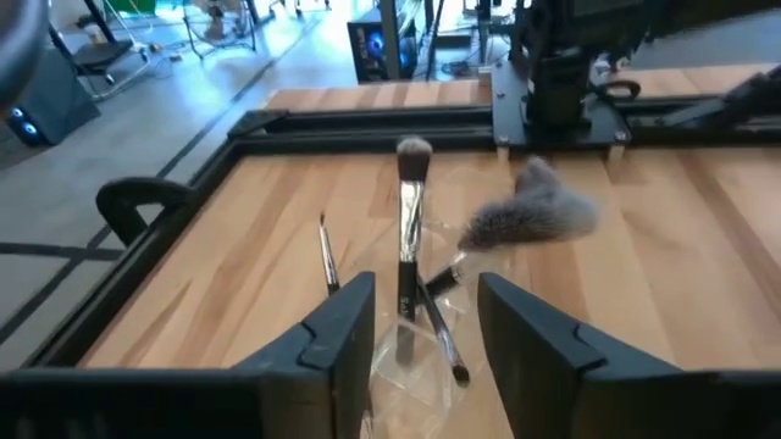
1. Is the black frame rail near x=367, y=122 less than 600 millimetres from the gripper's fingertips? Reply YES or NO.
YES.
